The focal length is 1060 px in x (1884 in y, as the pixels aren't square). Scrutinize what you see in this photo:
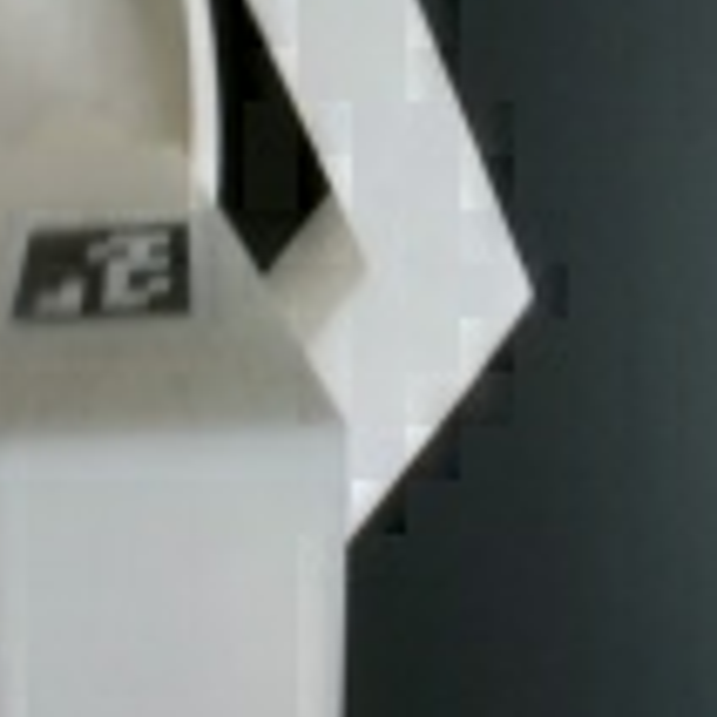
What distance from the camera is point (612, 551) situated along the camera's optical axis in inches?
8.68

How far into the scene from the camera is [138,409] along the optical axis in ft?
0.342

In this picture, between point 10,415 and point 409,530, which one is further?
point 409,530

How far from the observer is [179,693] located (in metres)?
0.105

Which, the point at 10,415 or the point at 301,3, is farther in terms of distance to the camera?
the point at 301,3

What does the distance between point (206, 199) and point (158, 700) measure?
0.198ft

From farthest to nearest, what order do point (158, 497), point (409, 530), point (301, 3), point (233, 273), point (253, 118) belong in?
point (409, 530) > point (253, 118) > point (301, 3) > point (233, 273) > point (158, 497)

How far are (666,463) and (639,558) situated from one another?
0.50 inches

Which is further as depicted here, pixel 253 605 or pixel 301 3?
pixel 301 3

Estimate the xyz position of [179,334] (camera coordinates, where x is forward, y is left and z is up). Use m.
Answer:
(0.118, 0.020, 0.001)

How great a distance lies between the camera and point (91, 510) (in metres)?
0.100

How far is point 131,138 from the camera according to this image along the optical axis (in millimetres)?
173

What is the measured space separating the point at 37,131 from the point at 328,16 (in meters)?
0.051

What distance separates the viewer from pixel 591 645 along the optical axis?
0.225m

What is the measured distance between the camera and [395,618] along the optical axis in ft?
0.705

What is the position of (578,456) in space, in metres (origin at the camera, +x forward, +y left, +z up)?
(0.214, -0.044, -0.011)

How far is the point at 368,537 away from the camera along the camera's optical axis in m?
0.210

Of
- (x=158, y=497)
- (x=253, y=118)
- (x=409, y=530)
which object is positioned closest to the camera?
(x=158, y=497)

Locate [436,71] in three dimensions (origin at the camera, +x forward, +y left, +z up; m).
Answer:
(0.161, -0.012, 0.025)

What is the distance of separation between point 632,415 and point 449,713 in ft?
0.165

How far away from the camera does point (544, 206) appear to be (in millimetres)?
202

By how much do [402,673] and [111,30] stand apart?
9.4cm

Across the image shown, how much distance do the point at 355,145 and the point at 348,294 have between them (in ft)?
0.045
